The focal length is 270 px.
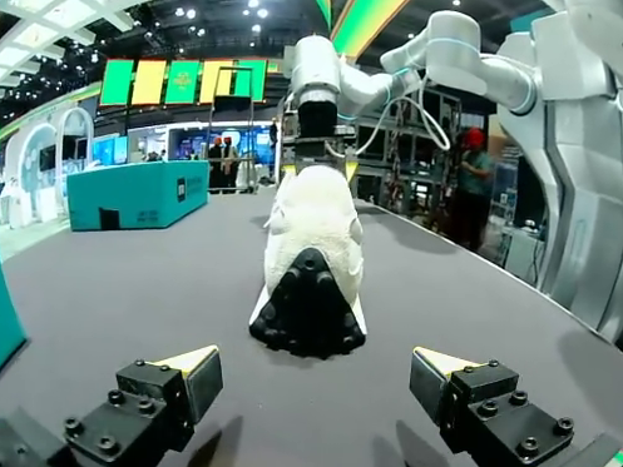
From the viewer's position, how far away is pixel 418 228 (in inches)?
25.85

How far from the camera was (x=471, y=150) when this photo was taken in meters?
2.196

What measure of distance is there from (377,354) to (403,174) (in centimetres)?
282.7

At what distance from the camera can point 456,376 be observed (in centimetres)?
6.1

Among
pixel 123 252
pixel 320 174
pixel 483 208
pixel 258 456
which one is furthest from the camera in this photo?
pixel 483 208

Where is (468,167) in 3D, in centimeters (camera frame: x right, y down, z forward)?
(151.8, -68.8, 222.9)

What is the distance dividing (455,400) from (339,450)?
0.078 metres

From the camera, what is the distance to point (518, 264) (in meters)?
0.972

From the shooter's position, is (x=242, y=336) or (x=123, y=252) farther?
(x=123, y=252)

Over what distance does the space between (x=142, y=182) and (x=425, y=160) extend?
298.3 centimetres

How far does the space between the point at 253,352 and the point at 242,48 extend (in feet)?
21.951

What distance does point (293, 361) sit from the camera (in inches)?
6.66

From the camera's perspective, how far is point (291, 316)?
0.169 metres

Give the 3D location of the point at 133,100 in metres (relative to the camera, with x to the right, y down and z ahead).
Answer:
(-3.704, -2.831, 4.079)

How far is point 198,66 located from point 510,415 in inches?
249.80

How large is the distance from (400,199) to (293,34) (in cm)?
506.8

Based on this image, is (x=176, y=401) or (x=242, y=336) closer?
(x=176, y=401)

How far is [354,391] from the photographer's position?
0.467 ft

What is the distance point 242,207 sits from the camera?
2.551ft

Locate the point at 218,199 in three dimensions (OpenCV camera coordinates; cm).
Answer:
(-33.0, -12.4, 90.4)

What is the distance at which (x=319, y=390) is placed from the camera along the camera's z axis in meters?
0.142

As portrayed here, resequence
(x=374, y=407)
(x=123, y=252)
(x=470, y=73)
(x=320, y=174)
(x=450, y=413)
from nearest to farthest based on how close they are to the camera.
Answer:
(x=450, y=413) → (x=374, y=407) → (x=320, y=174) → (x=123, y=252) → (x=470, y=73)

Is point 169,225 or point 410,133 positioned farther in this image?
point 410,133
